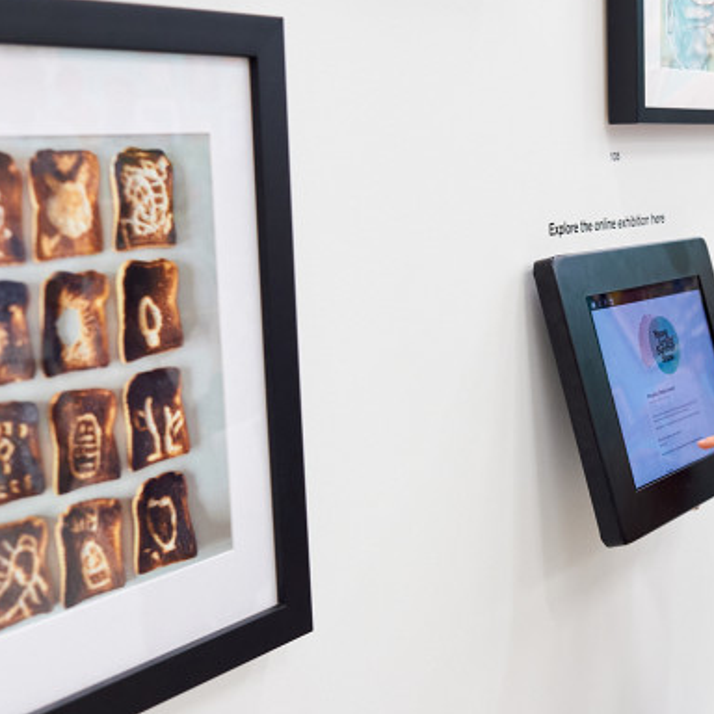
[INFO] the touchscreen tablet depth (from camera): 1.80 metres
